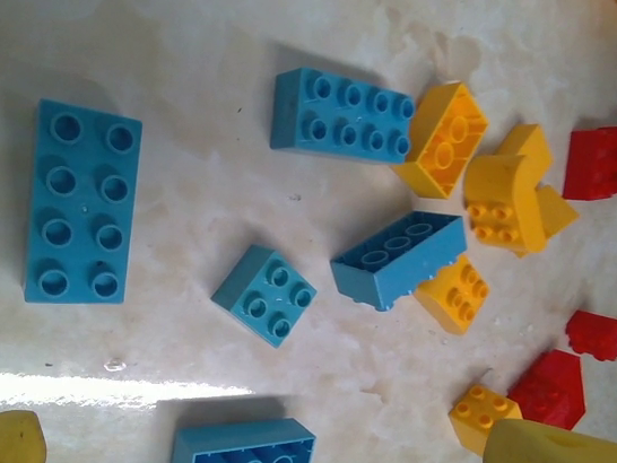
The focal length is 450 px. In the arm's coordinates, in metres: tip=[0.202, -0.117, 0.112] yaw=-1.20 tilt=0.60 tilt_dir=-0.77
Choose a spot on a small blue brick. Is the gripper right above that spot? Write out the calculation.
Small blue brick: at (262, 293)
Going straight down, the gripper lands at: (129, 313)
Offset right in the picture ≈ 0.050 m
Offset up in the picture ≈ 0.006 m
Picture right, in the arm's axes = (cos(yaw), sin(yaw)) = (cos(-1.20), sin(-1.20)) = (0.362, -0.932)
Picture up, in the arm's axes = (-sin(yaw), cos(yaw)) = (0.932, 0.362)
Move = offset right × picture right + offset up × picture up = 0.050 × (0.362, -0.932) + 0.006 × (0.932, 0.362) = (0.024, -0.044) m
Goal = tip + move = (0.202, -0.117) + (0.024, -0.044) = (0.226, -0.161) m
Distance to move = √(0.024² + (-0.044)²) = 0.050 m
Lined up (within 0.02 m)? 0.050 ≥ 0.02, so no
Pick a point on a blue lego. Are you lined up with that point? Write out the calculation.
Blue lego: at (86, 147)
Going straight down, the gripper lands at: (129, 313)
Offset right in the picture ≈ -0.017 m
Offset up in the picture ≈ 0.062 m
Picture right, in the arm's axes = (cos(yaw), sin(yaw)) = (cos(-1.20), sin(-1.20)) = (0.362, -0.932)
Picture up, in the arm's axes = (-sin(yaw), cos(yaw)) = (0.932, 0.362)
Move = offset right × picture right + offset up × picture up = -0.017 × (0.362, -0.932) + 0.062 × (0.932, 0.362) = (0.052, 0.038) m
Goal = tip + move = (0.202, -0.117) + (0.052, 0.038) = (0.254, -0.079) m
Distance to move = √(0.052² + 0.038²) = 0.064 m
Lined up (within 0.02 m)? 0.064 ≥ 0.02, so no
